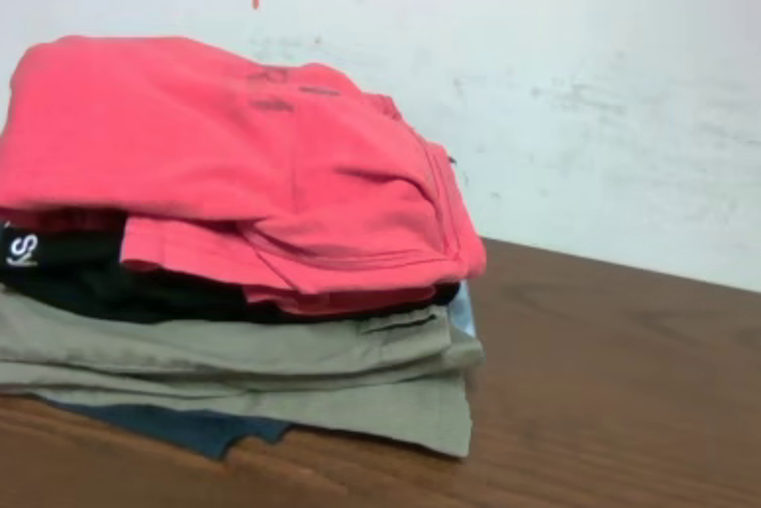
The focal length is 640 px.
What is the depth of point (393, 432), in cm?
33.6
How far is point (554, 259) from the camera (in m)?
0.598
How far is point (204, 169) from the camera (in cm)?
28.8
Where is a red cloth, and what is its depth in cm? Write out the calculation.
Location: (273, 179)
Endpoints: (9, 112), (473, 230)
Size in pixels = sqrt((473 - 9)^2 + (230 - 112)^2) = 479 px
Real size: about 22.7 cm
Depth = focal length * real size / size in pixels = 640 * 22.7 / 479 = 30.3 cm
